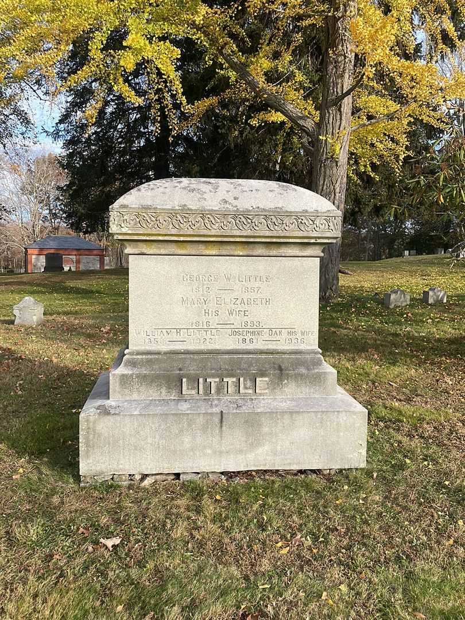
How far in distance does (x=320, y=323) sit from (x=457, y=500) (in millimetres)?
6471

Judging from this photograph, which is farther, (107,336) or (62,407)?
(107,336)

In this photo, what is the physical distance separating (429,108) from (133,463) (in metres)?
11.6

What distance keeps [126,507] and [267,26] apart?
15.2 m

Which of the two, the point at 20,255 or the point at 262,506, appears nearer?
the point at 262,506

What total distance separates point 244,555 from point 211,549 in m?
0.20

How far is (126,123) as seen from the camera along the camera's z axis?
61.6 feet

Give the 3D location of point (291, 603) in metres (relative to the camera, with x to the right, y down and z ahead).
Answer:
(0.29, 1.45, 2.17)

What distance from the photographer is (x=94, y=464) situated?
3289mm

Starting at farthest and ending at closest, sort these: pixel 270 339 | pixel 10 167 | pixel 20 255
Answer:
pixel 20 255, pixel 10 167, pixel 270 339

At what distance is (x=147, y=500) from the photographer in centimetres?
307

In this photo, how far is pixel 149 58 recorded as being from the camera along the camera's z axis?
9.72 metres

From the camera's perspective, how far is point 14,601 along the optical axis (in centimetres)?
212

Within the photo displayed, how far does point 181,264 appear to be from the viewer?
11.8ft

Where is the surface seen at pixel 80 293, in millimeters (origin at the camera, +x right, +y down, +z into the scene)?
(-5669, -630, 16375)

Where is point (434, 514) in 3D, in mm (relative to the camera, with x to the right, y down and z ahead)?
(1344, 1359, 2924)

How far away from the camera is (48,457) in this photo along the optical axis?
146 inches

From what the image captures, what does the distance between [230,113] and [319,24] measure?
18.7 ft

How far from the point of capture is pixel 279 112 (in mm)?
11836

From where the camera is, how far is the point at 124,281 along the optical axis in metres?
20.2

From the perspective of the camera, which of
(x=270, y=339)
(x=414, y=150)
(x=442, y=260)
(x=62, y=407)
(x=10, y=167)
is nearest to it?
(x=270, y=339)

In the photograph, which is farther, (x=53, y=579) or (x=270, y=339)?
(x=270, y=339)

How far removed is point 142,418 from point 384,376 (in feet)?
13.2
